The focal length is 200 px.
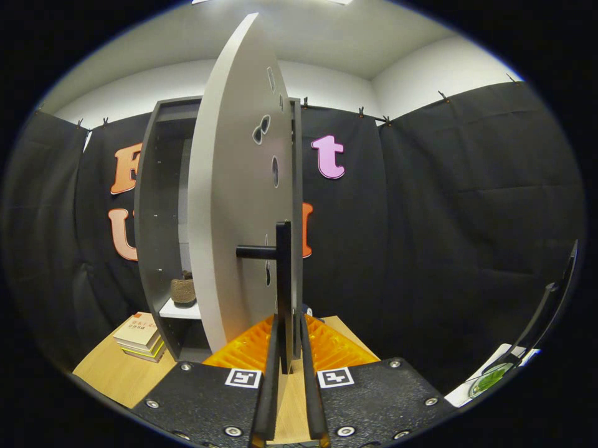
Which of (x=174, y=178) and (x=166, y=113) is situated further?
(x=174, y=178)

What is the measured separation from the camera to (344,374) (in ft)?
0.199

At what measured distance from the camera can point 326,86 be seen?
43.81 inches

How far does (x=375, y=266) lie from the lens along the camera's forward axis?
1.039 meters

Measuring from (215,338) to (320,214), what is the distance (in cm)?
88.3

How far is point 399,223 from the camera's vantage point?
1.008 m

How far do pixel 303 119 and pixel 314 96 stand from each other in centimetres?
39.6

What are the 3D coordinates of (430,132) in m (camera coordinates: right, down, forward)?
(0.683, -0.544, 0.789)

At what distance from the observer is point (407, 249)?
3.164ft

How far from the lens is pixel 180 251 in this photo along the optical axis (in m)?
0.585

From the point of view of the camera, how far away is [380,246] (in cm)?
104.0

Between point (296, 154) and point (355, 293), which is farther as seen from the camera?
point (355, 293)

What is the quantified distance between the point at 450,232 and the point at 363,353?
3.131 ft

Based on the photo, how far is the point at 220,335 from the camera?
0.359 ft

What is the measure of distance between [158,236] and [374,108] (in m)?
1.554

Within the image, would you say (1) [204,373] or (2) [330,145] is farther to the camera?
(2) [330,145]

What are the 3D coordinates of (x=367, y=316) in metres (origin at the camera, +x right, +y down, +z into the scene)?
(0.414, 0.623, 1.051)

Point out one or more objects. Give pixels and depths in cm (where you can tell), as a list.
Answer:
- brown shoe [183,290]: 40.9 cm
- grey shoe cabinet door [233,205]
- wooden table [112,373]
